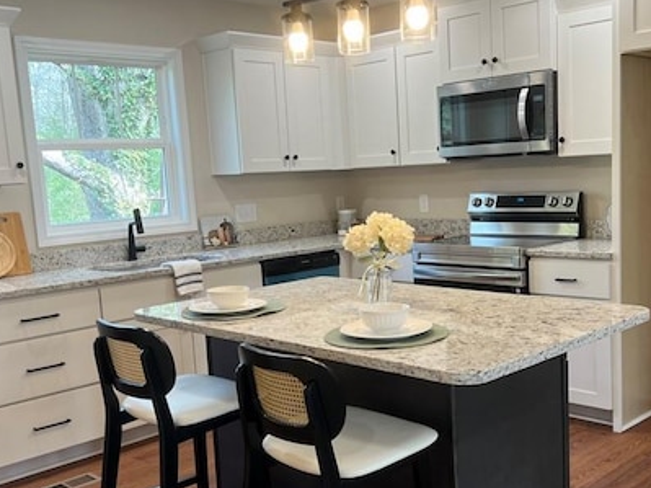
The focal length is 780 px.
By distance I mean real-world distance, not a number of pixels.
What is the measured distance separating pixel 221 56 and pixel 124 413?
2.73 meters

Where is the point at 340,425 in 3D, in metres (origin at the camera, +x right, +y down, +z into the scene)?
(0.04, 0.44, 1.85)

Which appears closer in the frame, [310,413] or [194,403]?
[310,413]

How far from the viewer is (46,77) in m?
4.36

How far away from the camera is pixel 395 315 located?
213cm

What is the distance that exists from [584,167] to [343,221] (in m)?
1.80

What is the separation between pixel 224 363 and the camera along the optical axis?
2.99m

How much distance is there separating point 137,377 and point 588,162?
285 centimetres

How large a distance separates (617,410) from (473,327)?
5.97ft

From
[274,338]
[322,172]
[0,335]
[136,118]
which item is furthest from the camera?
[322,172]

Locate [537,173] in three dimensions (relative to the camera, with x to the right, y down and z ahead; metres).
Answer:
(1.23, -0.41, 4.48)

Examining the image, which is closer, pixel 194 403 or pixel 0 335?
pixel 194 403

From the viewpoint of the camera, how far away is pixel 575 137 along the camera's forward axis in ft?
13.0

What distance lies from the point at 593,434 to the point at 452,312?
164 centimetres

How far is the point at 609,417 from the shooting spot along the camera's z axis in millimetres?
3770

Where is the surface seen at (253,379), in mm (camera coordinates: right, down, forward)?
(-183, 349, 2004)

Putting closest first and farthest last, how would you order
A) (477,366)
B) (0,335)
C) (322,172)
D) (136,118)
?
(477,366) < (0,335) < (136,118) < (322,172)

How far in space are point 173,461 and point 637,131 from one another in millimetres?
2628

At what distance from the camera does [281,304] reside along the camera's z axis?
9.17ft

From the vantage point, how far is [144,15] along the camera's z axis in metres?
4.63

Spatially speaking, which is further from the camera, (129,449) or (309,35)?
(129,449)

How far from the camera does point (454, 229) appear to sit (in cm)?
500

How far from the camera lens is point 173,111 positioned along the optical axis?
480cm
